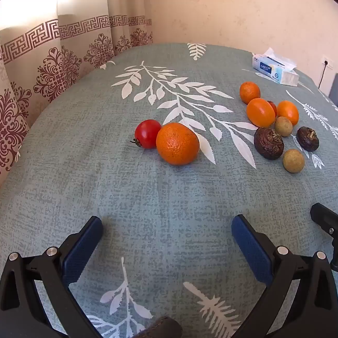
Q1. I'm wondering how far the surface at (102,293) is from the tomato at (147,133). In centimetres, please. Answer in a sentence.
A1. distance from the tomato at (147,133) to the surface at (102,293) is roughly 13.6 cm

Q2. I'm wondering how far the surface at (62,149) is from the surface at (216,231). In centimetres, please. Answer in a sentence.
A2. distance from the surface at (216,231) to the surface at (62,149) is roughly 16.7 cm

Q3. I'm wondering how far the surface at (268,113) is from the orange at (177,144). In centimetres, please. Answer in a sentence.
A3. distance from the orange at (177,144) to the surface at (268,113) is roughly 13.3 cm

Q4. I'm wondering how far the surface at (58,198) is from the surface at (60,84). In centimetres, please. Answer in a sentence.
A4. distance from the surface at (60,84) to the surface at (58,198) is roughly 27.9 cm

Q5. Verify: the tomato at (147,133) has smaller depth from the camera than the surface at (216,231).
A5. no

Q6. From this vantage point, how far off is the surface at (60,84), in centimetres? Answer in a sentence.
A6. In camera coordinates, the surface at (60,84) has a depth of 24.7 cm.

